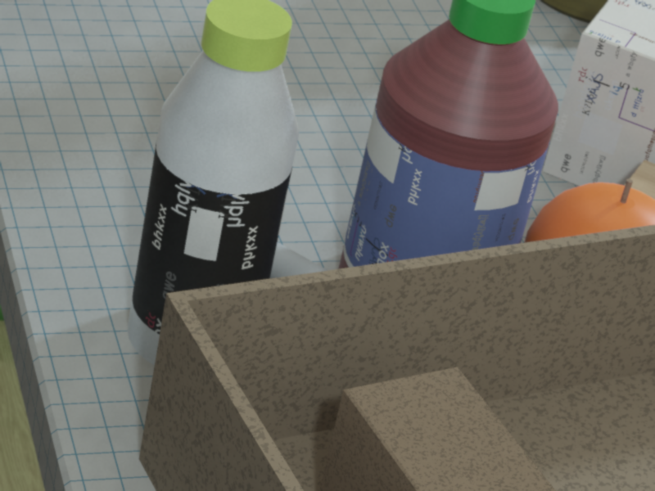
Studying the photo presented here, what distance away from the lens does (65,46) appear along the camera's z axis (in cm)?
96.1

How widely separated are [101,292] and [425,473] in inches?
7.63

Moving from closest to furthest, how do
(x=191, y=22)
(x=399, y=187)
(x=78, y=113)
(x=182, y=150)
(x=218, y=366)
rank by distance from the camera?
(x=218, y=366), (x=182, y=150), (x=399, y=187), (x=78, y=113), (x=191, y=22)

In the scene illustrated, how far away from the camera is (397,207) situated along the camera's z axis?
31.50 inches

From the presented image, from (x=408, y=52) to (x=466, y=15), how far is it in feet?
0.11

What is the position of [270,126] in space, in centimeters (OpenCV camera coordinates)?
(-2.0, -4.2, 73.3)

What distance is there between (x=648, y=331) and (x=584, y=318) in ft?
0.12

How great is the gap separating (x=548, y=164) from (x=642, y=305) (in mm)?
149

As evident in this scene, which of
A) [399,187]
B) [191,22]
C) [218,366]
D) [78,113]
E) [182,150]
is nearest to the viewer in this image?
[218,366]

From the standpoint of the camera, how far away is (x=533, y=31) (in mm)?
1051

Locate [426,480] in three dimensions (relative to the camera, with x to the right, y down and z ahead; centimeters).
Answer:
(3.2, 7.6, 67.4)

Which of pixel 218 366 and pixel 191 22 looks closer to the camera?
pixel 218 366

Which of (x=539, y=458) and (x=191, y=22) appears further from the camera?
(x=191, y=22)

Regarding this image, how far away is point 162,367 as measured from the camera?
28.11 inches

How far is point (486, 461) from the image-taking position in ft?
2.25

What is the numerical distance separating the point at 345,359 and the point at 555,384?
0.338 ft

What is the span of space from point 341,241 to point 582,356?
0.398 feet

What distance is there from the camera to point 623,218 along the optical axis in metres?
0.82

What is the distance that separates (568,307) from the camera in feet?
2.59

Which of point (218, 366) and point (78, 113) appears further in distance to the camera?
point (78, 113)

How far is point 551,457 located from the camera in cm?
78.2

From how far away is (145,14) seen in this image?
99.7cm

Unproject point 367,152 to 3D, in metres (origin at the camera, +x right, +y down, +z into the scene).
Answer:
(0.015, -0.036, 0.814)
